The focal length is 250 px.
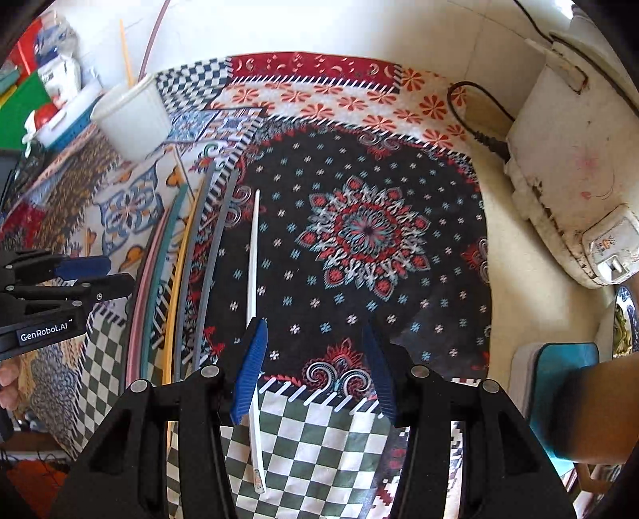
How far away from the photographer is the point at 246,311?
16.5 centimetres

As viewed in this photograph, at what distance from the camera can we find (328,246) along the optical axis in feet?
0.61

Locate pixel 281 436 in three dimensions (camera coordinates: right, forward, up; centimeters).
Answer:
(-2.0, 13.4, -11.4)

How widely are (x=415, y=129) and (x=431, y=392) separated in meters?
0.28

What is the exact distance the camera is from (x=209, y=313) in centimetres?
16.7

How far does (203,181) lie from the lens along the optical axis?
212mm

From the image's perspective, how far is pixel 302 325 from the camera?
16.4 centimetres

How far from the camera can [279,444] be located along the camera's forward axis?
0.13 meters

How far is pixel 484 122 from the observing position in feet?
0.78

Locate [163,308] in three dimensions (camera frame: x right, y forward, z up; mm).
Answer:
(-118, 169, -36)

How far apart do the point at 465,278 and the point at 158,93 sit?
387 millimetres

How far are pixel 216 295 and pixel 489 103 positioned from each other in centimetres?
40.3

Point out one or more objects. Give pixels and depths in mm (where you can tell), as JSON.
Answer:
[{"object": "blue basket", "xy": [71, 131]}, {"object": "white chopstick", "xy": [253, 260], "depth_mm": 179}, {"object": "cup", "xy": [132, 116], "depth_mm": 185}, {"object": "white rice cooker", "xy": [567, 180]}, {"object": "black cord", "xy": [491, 143]}]

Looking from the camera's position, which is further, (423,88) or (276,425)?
(423,88)

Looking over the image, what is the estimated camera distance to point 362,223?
7.66 inches

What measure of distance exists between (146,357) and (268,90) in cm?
34.5

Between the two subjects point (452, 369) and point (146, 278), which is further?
point (146, 278)

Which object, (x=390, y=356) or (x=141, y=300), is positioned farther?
(x=141, y=300)
